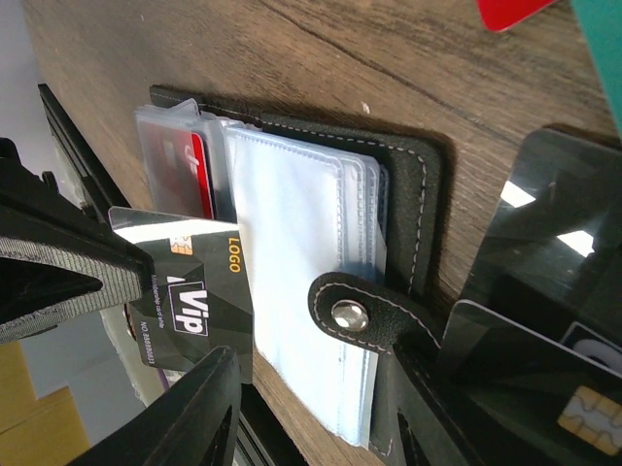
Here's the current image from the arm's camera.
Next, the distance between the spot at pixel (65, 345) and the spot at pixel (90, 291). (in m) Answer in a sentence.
The actual distance between the spot at pixel (65, 345) and the spot at pixel (90, 291) is close to 4.038 metres.
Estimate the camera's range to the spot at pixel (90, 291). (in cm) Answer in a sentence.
In this image, the depth of the spot at pixel (90, 291) is roughly 14.6 centimetres.
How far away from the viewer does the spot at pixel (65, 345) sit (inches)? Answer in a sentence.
Relative to the camera, the spot at pixel (65, 345) sits at a depth of 134.7 inches.
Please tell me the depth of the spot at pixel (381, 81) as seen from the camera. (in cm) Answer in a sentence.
Seen from the camera, the spot at pixel (381, 81) lies at a depth of 8.1 centimetres.
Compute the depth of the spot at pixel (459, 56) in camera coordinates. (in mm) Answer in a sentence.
The distance from the camera to the spot at pixel (459, 56) is 67 millimetres.
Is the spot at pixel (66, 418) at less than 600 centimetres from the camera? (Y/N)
Y.
